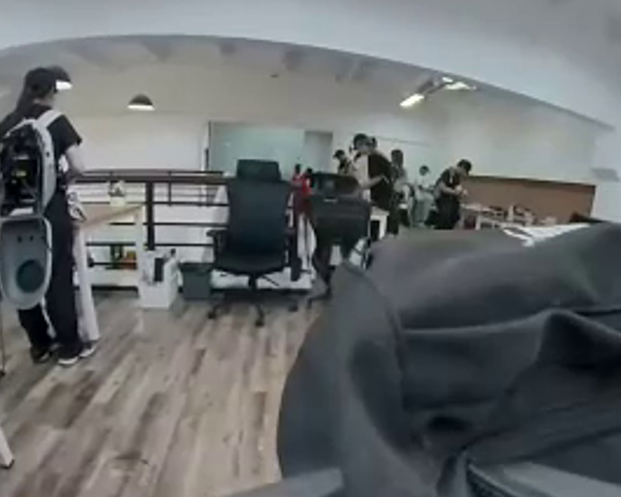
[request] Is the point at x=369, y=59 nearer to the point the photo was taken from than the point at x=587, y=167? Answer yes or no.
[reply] Yes
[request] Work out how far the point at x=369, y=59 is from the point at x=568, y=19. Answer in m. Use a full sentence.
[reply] The segment joining the point at x=369, y=59 and the point at x=568, y=19 has a length of 2.32m.
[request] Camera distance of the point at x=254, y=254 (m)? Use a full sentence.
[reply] The distance between the lens and the point at x=254, y=254 is 2.90m.
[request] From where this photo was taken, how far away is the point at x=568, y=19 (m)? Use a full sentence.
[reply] Relative to the camera, the point at x=568, y=19 sits at a depth of 2.84m.
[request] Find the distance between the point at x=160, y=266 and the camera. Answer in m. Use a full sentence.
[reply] The point at x=160, y=266 appears at a camera distance of 2.89m.
